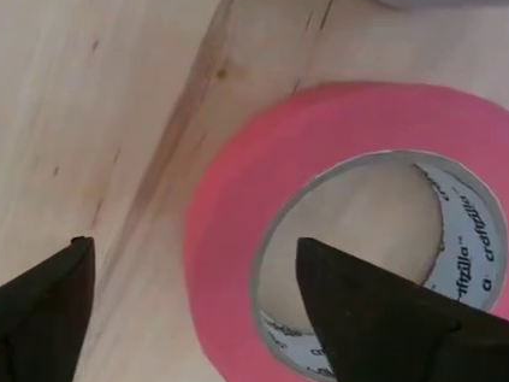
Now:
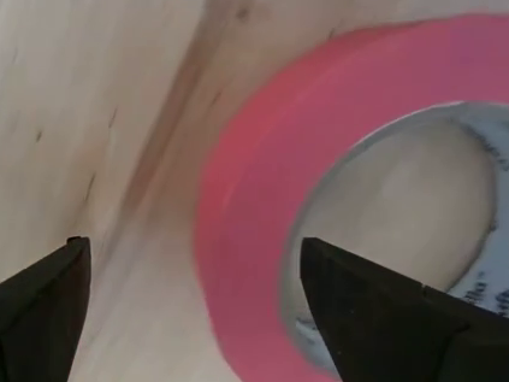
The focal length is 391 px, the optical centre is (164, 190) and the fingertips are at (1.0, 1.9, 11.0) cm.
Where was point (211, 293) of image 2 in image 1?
[192, 300]
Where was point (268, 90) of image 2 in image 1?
[243, 135]
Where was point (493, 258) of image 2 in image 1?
[442, 274]
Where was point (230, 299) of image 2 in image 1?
[208, 305]
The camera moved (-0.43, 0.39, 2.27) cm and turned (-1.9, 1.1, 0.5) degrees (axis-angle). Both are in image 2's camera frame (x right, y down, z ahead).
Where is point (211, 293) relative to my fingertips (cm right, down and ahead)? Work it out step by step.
Match in image 1: (192, 300)
Lens distortion: small
Corrected for the turn = (192, 300) rotated by (1.9, -1.1, -0.5) degrees = (185, 286)
Parallax in x = 185 - 211 = -26 px
Pixels from centre = 185 - 164 = 21 px
Depth = (focal length · move right - pixels from centre · move ahead) / parallax = (391 · (-0.43) - 21 · 2.27) / (-26) = (-168.13 - 47.67) / (-26) = -215.8 / (-26) = 8.3 cm
Right of the camera = (x - centre x) · depth / focal length = (211 - 164) · 8.3 / 391 = 1.0 cm
Down from the camera = (y - centre y) · depth / focal length = (293 - 190) · 8.3 / 391 = 2.2 cm
Offset = (right, down, depth) - fingertips = (1.0, 2.2, 8.3) - (1.0, 1.9, 11.0) = (0.0, 0.3, -2.7) cm
If I closed now, would that point be between the fingertips? maybe
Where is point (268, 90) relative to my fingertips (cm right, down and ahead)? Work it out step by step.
Match in image 1: (243, 135)
Lens distortion: small
Corrected for the turn = (243, 135) rotated by (1.9, -1.1, -0.5) degrees = (235, 121)
Parallax in x = 235 - 268 = -33 px
Pixels from centre = 235 - 164 = 71 px
Depth = (focal length · move right - pixels from centre · move ahead) / parallax = (391 · (-0.43) - 71 · 2.27) / (-33) = (-168.13 - 161.17) / (-33) = -329.3 / (-33) = 10.0 cm
Right of the camera = (x - centre x) · depth / focal length = (268 - 164) · 10.0 / 391 = 2.7 cm
Down from the camera = (y - centre y) · depth / focal length = (90 - 190) · 10.0 / 391 = -2.6 cm
Offset = (right, down, depth) - fingertips = (2.7, -2.6, 10.0) - (1.0, 1.9, 11.0) = (1.7, -4.5, -1.0) cm
If I closed now, would that point be between the fingertips? no
